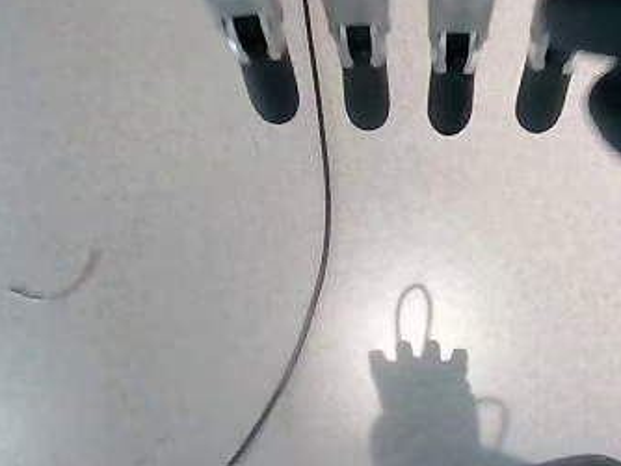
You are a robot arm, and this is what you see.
### Tell me the distance between the camera and the point at (391, 201). [cm] Digits only.
52.4

### Estimate the camera's range to the point at (346, 236). [cm] Digits only.
51.9

### From the camera, how far is the point at (79, 297) (cm)? Digits only.
54.0

### So how far away from us is the point at (419, 453) in this picture (cm)? Digits only.
43.7

